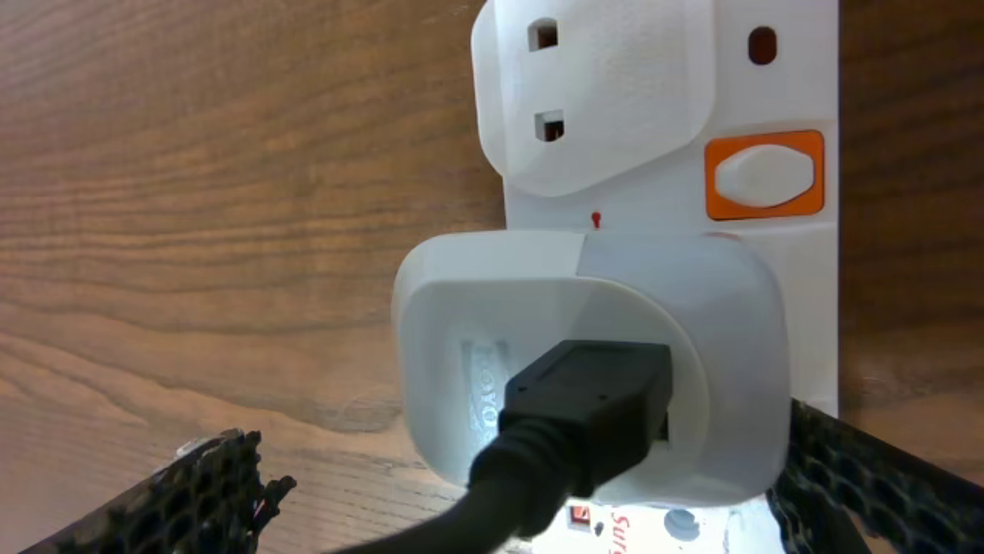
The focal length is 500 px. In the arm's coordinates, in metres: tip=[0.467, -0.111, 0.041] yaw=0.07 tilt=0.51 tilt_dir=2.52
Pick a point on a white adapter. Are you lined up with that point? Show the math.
White adapter: pixel (657, 100)
Going straight down, the gripper lands at: (486, 458)
Error right in the image ≈ 0.027 m
Error up in the image ≈ 0.067 m
Image right, in the arm's axes = (cos(yaw), sin(yaw)) = (cos(0.07), sin(0.07)) = (0.998, 0.070)
Image up, in the arm's axes = (-sin(yaw), cos(yaw)) = (-0.070, 0.998)
Move = error right · image right + error up · image up = 0.027 · (0.998, 0.070) + 0.067 · (-0.070, 0.998) = (0.022, 0.069) m
New position = tip + move = (0.467, -0.111) + (0.022, 0.069) = (0.489, -0.042) m
Distance to move = √(0.022² + 0.069²) = 0.072 m
Lined up (within 0.02 m)? 0.072 ≥ 0.02, so no
